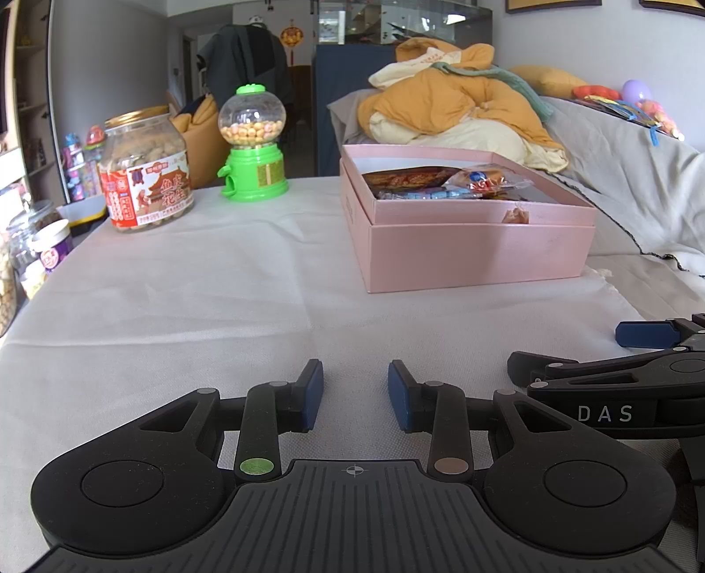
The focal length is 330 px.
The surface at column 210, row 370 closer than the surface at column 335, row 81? yep
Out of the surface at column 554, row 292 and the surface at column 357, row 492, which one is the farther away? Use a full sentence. Of the surface at column 554, row 292 and the surface at column 357, row 492, the more distant from the viewpoint is the surface at column 554, row 292.
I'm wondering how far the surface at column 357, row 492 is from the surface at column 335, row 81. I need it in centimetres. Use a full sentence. The distance from the surface at column 335, row 81 to the surface at column 357, row 492 is 168.9 cm.
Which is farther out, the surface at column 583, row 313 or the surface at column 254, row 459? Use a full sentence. For the surface at column 583, row 313 versus the surface at column 254, row 459, the deeper object is the surface at column 583, row 313.
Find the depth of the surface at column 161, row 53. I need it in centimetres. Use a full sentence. The surface at column 161, row 53 is at a depth of 322.9 cm.
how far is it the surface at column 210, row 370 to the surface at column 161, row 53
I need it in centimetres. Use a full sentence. The 3D distance between the surface at column 210, row 370 and the surface at column 161, row 53 comes to 538.8 cm.
